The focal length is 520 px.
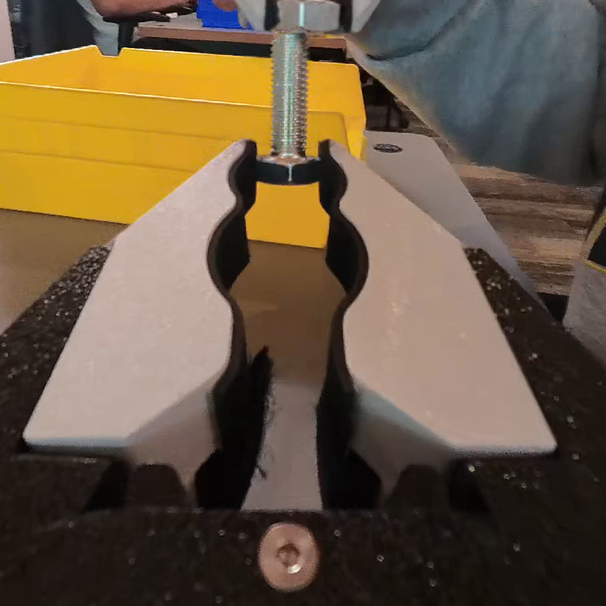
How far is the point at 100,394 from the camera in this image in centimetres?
7.2

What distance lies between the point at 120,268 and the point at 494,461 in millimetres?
64

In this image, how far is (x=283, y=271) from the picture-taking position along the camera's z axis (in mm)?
339

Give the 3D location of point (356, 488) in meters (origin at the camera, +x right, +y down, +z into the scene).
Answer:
(0.019, 0.064, 0.213)

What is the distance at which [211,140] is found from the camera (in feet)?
1.049

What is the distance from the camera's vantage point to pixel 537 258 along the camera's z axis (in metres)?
1.833

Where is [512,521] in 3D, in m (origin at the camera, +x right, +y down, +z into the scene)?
(0.022, 0.022, 0.063)

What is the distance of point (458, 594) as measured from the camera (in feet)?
0.179

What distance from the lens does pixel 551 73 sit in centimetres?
29.1

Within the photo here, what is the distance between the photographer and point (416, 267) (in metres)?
0.092

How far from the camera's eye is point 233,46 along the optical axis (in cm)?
163.5

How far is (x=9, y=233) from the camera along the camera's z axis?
1.161 ft

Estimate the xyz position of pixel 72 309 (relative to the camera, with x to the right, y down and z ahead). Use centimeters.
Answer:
(-3.7, 0.0, 8.2)
